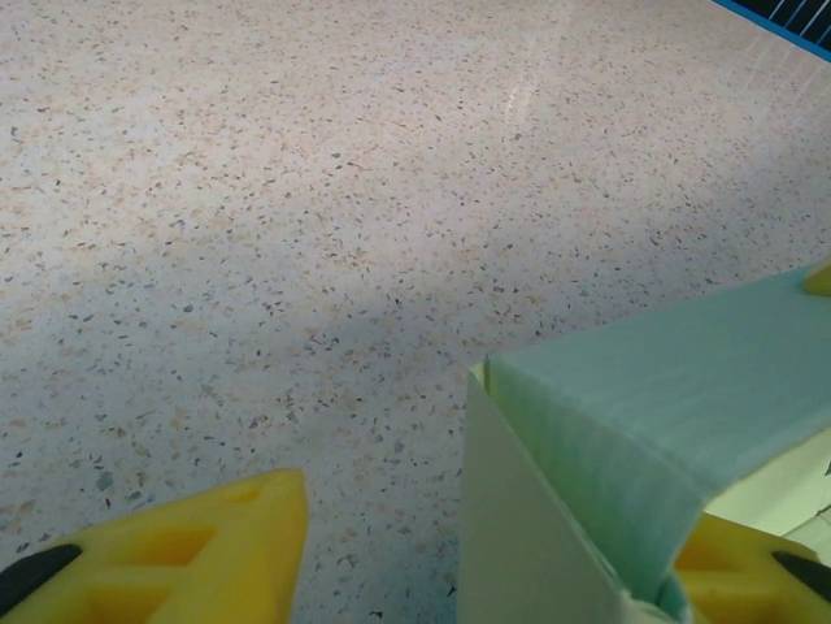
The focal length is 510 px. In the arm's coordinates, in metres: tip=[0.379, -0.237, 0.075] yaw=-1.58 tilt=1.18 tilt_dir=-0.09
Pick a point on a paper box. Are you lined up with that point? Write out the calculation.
Paper box: pixel (618, 429)
Spot straight below the gripper: (379, 575)
Offset right in the picture: about 0.015 m
Offset up in the picture: about -0.006 m, after correcting for the viewing angle (in raw pixels, the point is above the landing spot)
Picture right, in the arm's axes = (cos(yaw), sin(yaw)) = (cos(-1.58), sin(-1.58)) = (-0.009, -1.000)
Picture up, in the arm's axes = (-sin(yaw), cos(yaw)) = (1.000, -0.009)
Move = offset right * picture right + offset up * picture up = 0.015 * (-0.009, -1.000) + (-0.006) * (1.000, -0.009) = (-0.006, -0.015) m
Target = tip + move = (0.379, -0.237) + (-0.006, -0.015) = (0.373, -0.252) m
Distance to move = sqrt((-0.006)^2 + (-0.015)^2) = 0.016 m
Lined up (within 0.02 m)? 0.016 < 0.02, so yes
